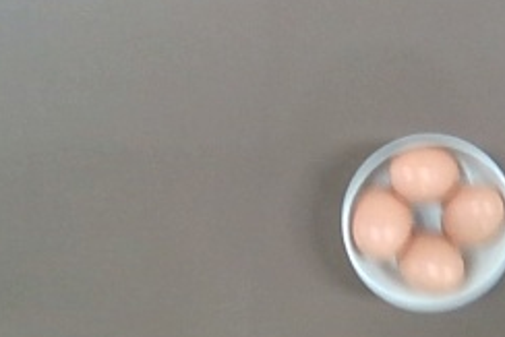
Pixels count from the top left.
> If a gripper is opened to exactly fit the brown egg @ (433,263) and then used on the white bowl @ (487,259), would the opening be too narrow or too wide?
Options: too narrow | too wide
too narrow
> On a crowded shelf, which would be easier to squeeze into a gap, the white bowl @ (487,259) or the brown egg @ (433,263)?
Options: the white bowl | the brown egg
the brown egg
